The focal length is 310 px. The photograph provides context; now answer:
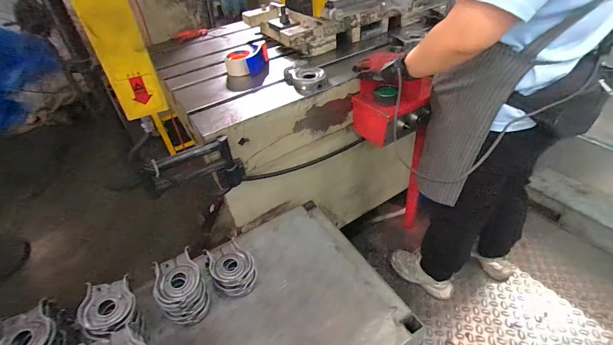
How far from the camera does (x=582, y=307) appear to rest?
1130mm

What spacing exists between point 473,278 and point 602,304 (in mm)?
434

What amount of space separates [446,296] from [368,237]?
0.399 metres

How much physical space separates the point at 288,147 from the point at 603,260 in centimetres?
138.1

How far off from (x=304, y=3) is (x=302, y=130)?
1.776 feet

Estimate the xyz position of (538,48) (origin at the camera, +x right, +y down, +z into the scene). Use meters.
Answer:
(0.434, -0.232, 0.572)

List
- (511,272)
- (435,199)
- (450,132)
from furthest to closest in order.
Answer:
1. (511,272)
2. (435,199)
3. (450,132)

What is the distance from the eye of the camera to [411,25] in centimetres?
121.4

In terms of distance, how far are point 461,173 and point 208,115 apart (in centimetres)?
66.1

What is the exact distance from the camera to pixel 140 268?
843 millimetres

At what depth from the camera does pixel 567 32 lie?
1.813 ft

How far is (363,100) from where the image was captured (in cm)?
90.2

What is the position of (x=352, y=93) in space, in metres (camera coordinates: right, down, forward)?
(0.137, -0.237, 0.919)

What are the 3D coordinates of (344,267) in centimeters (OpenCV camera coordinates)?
(10.4, 25.8, 83.0)

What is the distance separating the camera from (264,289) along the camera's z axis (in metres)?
0.824

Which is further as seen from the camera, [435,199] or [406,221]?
[406,221]

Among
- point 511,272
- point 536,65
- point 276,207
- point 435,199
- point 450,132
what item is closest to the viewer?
point 536,65

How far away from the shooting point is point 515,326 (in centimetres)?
109.9

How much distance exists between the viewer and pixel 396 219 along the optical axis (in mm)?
1414

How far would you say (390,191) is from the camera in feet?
4.584

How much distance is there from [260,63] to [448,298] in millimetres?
1098

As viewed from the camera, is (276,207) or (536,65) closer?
(536,65)
